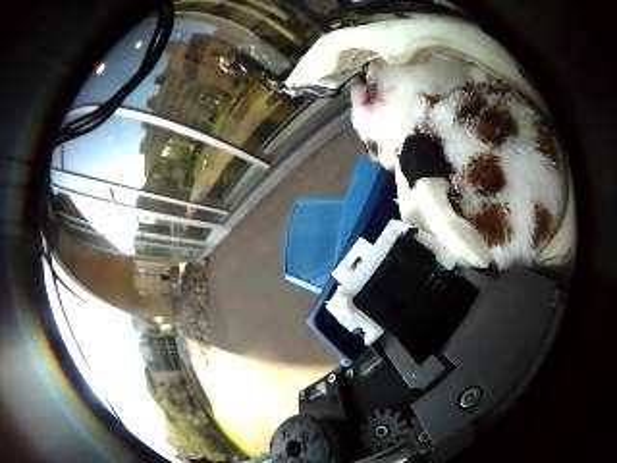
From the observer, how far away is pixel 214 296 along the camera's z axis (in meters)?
2.738

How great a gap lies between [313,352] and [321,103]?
2.240 m

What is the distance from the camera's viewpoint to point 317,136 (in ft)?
4.000

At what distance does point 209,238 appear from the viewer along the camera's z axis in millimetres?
2522

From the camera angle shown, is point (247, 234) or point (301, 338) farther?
point (247, 234)

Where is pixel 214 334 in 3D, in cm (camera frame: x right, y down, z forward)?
(-223.0, 260.8, 265.9)

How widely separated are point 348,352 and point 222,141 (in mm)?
1594

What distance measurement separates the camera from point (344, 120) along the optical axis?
1.105 meters

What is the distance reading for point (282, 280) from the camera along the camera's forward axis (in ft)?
4.647

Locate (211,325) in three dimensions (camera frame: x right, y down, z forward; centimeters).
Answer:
(-244.0, 249.1, 285.9)

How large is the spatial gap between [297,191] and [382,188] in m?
1.363

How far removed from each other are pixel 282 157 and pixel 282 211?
22.51 inches

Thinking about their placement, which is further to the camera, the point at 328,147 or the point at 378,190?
the point at 328,147

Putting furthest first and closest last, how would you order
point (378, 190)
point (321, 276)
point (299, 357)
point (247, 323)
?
1. point (247, 323)
2. point (299, 357)
3. point (321, 276)
4. point (378, 190)

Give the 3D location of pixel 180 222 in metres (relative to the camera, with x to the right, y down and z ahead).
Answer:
(-2.131, -0.087, 1.977)

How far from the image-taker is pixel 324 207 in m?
0.702

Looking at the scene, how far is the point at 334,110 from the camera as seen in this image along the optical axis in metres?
1.000

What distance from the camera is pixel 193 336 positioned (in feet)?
11.865

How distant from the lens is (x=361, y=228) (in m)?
0.170

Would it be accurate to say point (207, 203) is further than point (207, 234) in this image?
No

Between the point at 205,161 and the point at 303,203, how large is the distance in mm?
1307

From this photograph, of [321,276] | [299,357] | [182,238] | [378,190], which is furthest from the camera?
[182,238]

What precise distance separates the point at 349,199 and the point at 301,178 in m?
1.275
